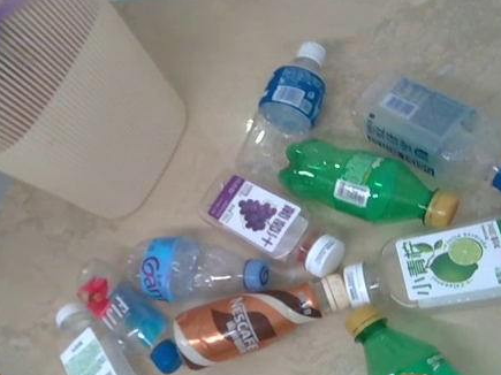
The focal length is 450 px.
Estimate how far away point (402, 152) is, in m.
0.42
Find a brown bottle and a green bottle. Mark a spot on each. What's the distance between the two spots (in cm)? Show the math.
Brown bottle: at (238, 326), depth ≈ 41.0 cm
Green bottle: at (358, 177), depth ≈ 39.8 cm
Gap across the image ≈ 16.9 cm
Depth gap = 41.0 − 39.8 = 1.2 cm
Total distance = √(gap across the image² + depth gap²) = √(16.9² + 1.2²) = 16.9 cm
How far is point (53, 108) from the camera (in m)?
0.44
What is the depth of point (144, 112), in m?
0.53
